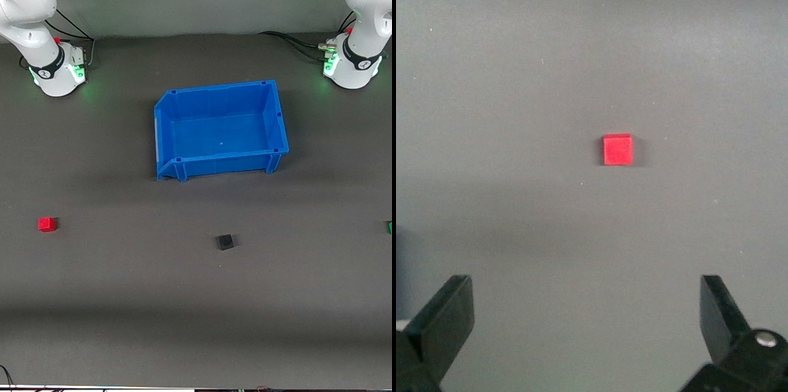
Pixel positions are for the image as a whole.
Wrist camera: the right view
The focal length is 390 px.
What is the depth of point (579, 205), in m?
0.554
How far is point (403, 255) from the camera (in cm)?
57.6
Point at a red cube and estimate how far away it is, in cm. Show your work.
Position in the image: (618, 150)
Edge pixels: (602, 149), (634, 149)
Size in the image = 634 - 602 = 32 px
True size ~ 4.1 cm
Depth = focal length * true size / size in the image = 390 * 4.1 / 32 = 50.0 cm
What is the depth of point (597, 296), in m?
0.575
